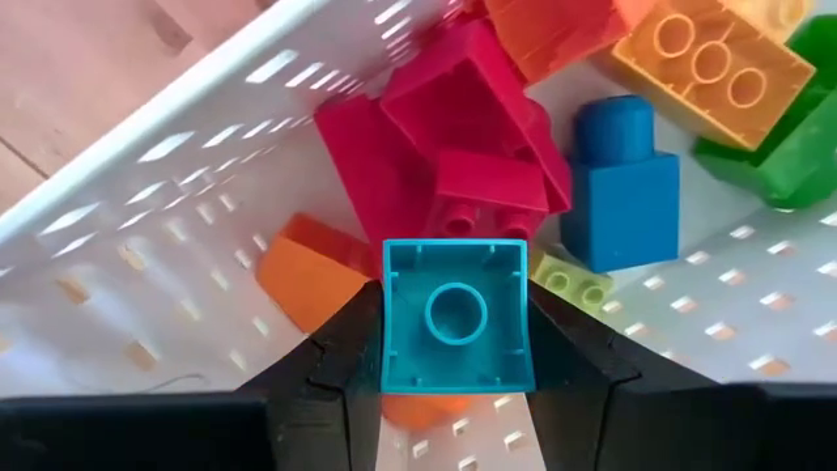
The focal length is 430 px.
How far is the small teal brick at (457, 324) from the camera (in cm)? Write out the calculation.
True size ~ 3.2 cm
Edge pixels: (457, 240), (457, 393)
Size in pixels = 393 - 240 = 153 px
Depth = focal length * true size / size in pixels = 430 * 3.2 / 153 = 9.0 cm
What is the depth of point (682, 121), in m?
0.160
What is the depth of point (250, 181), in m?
0.173
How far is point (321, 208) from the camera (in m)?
0.177
